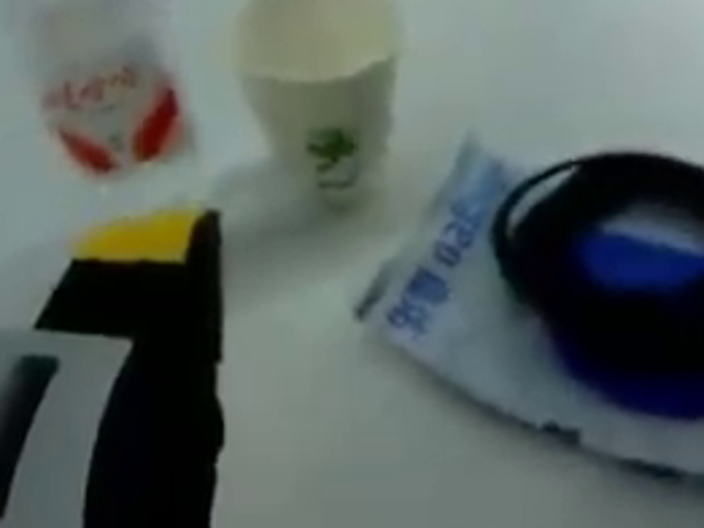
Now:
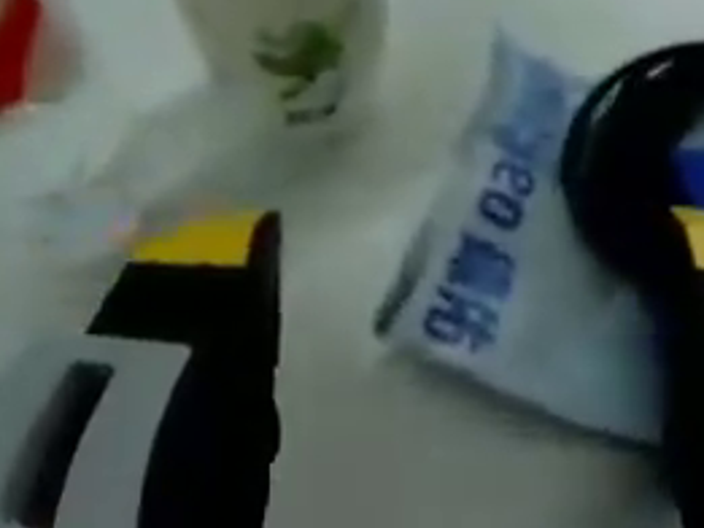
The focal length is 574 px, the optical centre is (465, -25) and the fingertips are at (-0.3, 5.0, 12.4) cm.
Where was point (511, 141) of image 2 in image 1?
[462, 211]
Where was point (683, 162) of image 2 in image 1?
[590, 242]
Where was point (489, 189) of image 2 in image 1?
[440, 241]
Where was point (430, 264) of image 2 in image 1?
[393, 282]
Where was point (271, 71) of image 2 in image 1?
[313, 154]
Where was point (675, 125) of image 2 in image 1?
[591, 212]
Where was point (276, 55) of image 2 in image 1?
[318, 144]
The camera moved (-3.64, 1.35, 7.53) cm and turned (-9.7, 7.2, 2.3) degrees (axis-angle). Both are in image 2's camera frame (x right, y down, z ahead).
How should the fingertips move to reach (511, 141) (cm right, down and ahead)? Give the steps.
Match in image 1: (462, 211)
Lens distortion: large, but it mostly cancels out here
Corrected for the turn = (462, 211) rotated by (9.7, -7.2, -2.3) degrees = (399, 106)
Shift in x = 399 - 511 = -112 px
Pixels from centre = 399 - 465 = -66 px
Depth = (focal length * move right - pixels from centre * move ahead) / shift = (574 * (-3.64) - (-66) * 7.53) / (-112) = (-2089.36 - (-496.98)) / (-112) = -1592.38 / (-112) = 14.2 cm
Right of the camera ~ 1.2 cm
Down from the camera ~ 4.3 cm
Offset = (right, down, depth) - fingertips = (1.2, 4.3, 14.2) - (-0.3, 5.0, 12.4) = (1.5, -0.7, 1.8) cm
Would the fingertips close on that exact spot? no
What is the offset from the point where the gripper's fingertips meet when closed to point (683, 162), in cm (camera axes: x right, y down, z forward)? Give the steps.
Match in image 1: (590, 242)
Lens distortion: large, but it mostly cancels out here
Corrected for the turn = (590, 242) rotated by (9.7, -7.2, -2.3) degrees = (519, 124)
Shift in x = 519 - 683 = -164 px
Pixels from centre = 519 - 465 = 54 px
Depth = (focal length * move right - pixels from centre * move ahead) / shift = (574 * (-3.64) - 54 * 7.53) / (-164) = (-2089.36 - 406.62) / (-164) = -2495.98 / (-164) = 15.2 cm
Right of the camera ~ 6.3 cm
Down from the camera ~ 5.5 cm
Offset = (right, down, depth) - fingertips = (6.3, 5.5, 15.2) - (-0.3, 5.0, 12.4) = (6.6, 0.5, 2.8) cm
Would the fingertips close on that exact spot? no
